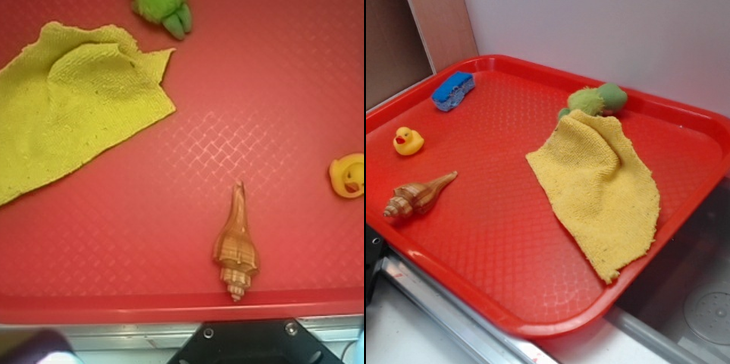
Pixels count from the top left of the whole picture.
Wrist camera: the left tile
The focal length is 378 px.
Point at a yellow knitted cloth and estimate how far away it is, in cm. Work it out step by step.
Position in the image: (39, 116)
Edges: (12, 60), (76, 169)
Size in pixels = sqrt((76 - 12)**2 + (169 - 60)**2) = 126 px
Real size ~ 10.0 cm
Depth = focal length * real size / size in pixels = 378 * 10.0 / 126 = 30.0 cm
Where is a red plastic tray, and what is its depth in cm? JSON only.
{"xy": [334, 90], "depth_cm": 31.4}
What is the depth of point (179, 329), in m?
0.300
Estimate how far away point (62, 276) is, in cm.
29.8
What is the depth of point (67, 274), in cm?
29.8
